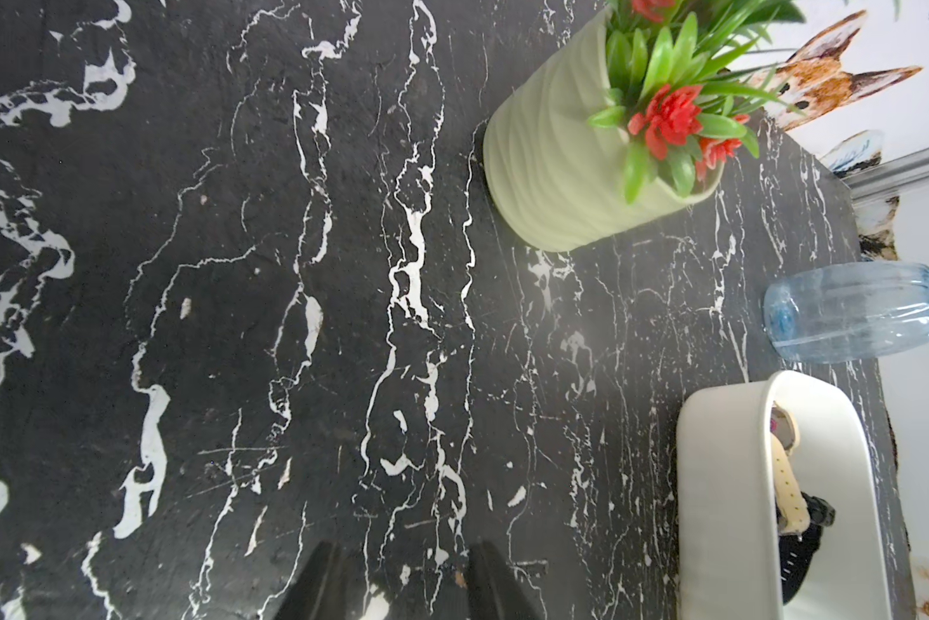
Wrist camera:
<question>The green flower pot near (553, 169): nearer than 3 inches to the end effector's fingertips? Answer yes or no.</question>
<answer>No</answer>
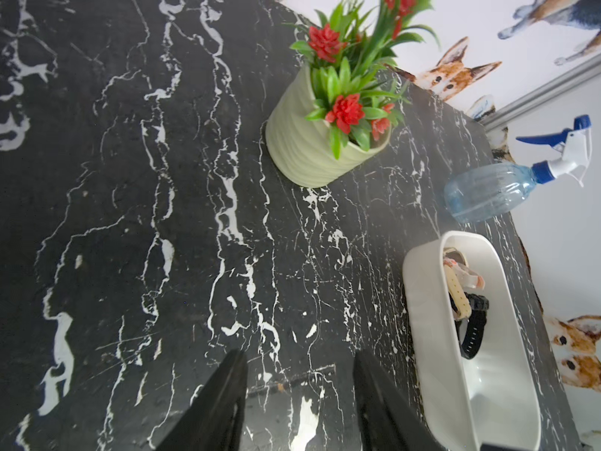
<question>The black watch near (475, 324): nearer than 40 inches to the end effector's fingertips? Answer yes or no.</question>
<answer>Yes</answer>
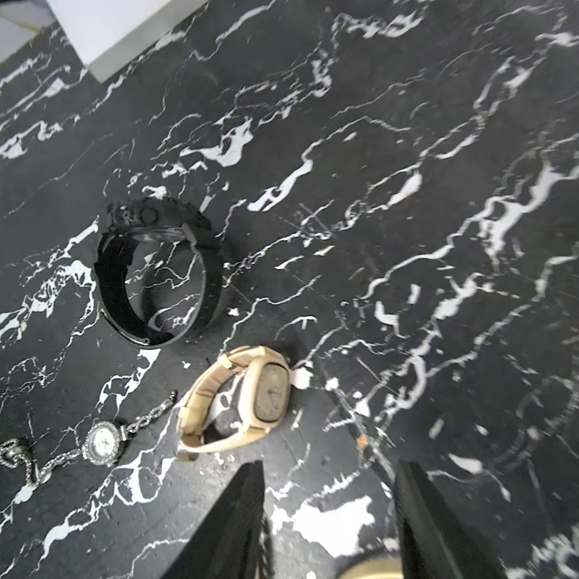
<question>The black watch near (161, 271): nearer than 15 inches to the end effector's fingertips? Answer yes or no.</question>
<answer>Yes</answer>
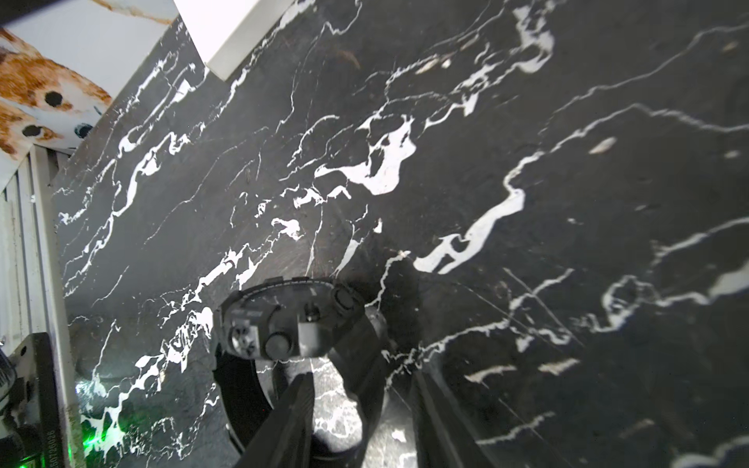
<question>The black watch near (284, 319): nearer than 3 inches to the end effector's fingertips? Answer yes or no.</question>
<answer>Yes</answer>
